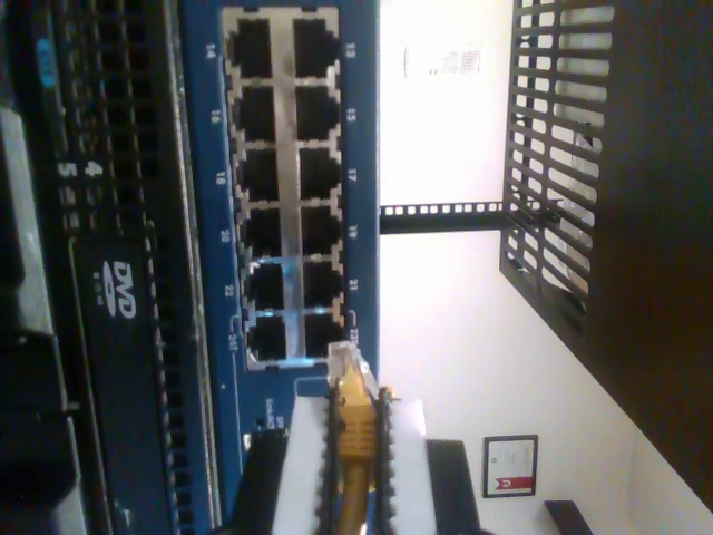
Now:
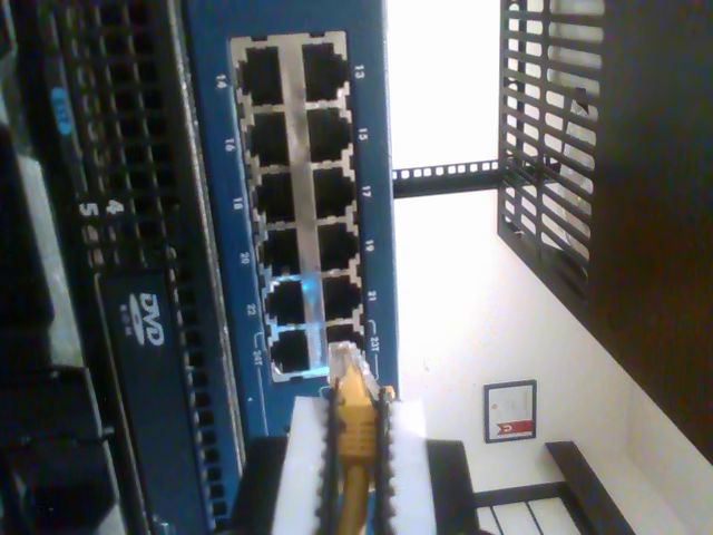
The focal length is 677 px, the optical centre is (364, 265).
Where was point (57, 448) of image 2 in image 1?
[19, 420]
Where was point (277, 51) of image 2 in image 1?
[269, 24]
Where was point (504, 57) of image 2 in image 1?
[512, 93]
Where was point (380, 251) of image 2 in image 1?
[363, 238]
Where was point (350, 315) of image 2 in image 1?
[330, 304]
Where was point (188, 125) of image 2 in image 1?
[173, 89]
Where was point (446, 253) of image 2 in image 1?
[451, 300]
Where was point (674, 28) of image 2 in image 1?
[678, 58]
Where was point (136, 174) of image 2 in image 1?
[117, 136]
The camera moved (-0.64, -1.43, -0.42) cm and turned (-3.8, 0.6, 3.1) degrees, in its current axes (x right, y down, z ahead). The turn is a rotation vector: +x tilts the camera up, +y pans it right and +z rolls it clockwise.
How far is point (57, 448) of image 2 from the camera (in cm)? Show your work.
In image 1: (19, 420)
Lens distortion: small
Without the rotation = (19, 420) rotated by (3.8, -0.6, -3.1) degrees = (22, 392)
Disparity in y = 392 - 448 = -56 px
Pixels from centre = 392 - 265 = 127 px
Depth = (focal length · move down - pixels from centre · move ahead) / disparity = (677 · (-1.43) - 127 · (-0.42)) / (-56) = (-968.11 - (-53.34)) / (-56) = -914.77 / (-56) = 16.3 cm
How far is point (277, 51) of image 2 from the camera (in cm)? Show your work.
In image 1: (269, 24)
Lens distortion: small
Without the rotation = (269, 24) rotated by (3.8, -0.6, -3.1) degrees = (245, -22)
Disparity in y = -22 - 51 = -73 px
Pixels from centre = -22 - 265 = -287 px
Depth = (focal length · move down - pixels from centre · move ahead) / disparity = (677 · (-1.43) - (-287) · (-0.42)) / (-73) = (-968.11 - 120.54) / (-73) = -1088.65 / (-73) = 14.9 cm
